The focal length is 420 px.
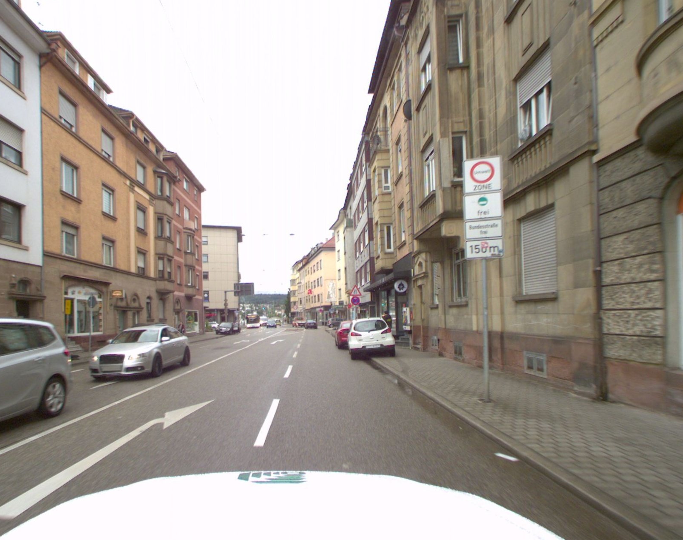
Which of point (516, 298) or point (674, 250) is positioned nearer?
point (674, 250)

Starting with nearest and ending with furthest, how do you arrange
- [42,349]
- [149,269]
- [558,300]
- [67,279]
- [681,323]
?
[42,349]
[681,323]
[558,300]
[67,279]
[149,269]

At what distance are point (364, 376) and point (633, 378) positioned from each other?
5.77 metres

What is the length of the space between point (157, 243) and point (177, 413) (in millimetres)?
28218

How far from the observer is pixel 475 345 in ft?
39.8

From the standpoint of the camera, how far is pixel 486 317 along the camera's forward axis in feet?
38.1

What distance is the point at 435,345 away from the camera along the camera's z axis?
16.3 metres

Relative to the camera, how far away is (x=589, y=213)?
795cm

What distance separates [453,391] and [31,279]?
695 inches

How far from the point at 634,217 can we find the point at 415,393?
4.54 metres

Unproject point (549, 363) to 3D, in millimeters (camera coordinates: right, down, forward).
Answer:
(4011, 1884, 9019)

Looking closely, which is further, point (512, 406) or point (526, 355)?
point (526, 355)

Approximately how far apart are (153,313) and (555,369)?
1120 inches

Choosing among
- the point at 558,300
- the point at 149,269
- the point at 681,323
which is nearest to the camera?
the point at 681,323

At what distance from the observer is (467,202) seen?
7895mm

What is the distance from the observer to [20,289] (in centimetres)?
1580

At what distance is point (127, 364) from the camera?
9780 millimetres

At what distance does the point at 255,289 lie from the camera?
2199 inches

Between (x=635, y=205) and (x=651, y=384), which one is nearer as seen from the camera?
(x=651, y=384)

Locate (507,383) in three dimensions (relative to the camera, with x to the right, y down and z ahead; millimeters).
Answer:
(3342, 2378, 9238)

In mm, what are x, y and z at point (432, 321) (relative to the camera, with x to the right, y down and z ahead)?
(3305, 2008, 16891)

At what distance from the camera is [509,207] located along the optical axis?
35.6 feet

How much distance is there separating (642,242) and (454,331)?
7323 mm
